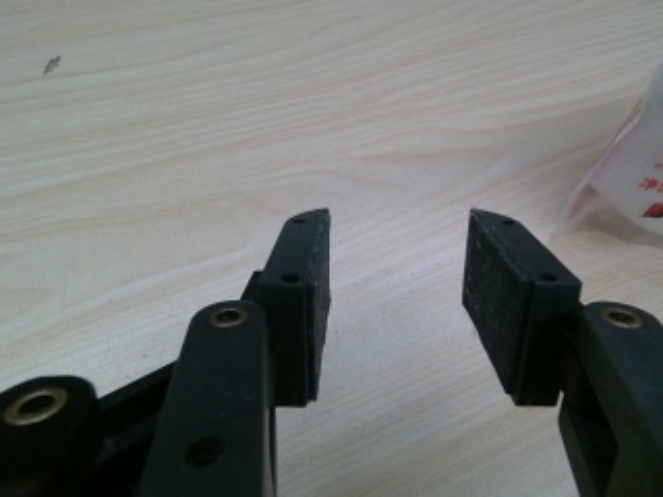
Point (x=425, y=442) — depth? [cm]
Its depth is about 13.5 cm.
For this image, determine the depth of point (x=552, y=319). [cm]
Roughly 7.6 cm from the viewpoint.
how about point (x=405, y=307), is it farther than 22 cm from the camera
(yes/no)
no
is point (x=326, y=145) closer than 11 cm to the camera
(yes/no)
no
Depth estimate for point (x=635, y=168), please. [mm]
I'd estimate 146 mm.
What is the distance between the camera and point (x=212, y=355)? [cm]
Point (x=212, y=355) sits about 6.7 cm away.
